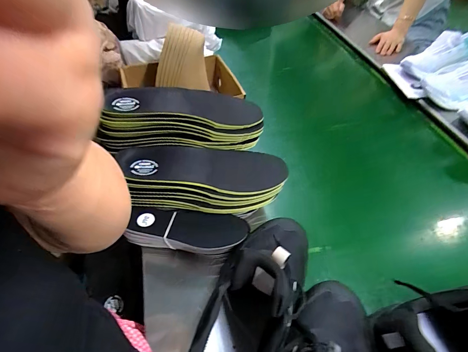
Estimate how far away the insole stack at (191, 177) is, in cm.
49.2
